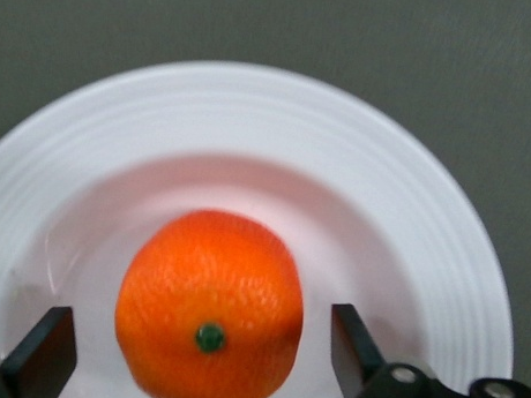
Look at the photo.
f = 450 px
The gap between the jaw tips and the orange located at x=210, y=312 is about 3.7 centimeters.
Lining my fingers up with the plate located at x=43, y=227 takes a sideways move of 6.0 centimeters left.
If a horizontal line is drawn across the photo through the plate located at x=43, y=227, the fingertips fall below it.
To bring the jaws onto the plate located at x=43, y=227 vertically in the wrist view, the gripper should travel 3.9 centimeters up.
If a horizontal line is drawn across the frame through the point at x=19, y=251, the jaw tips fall below it.
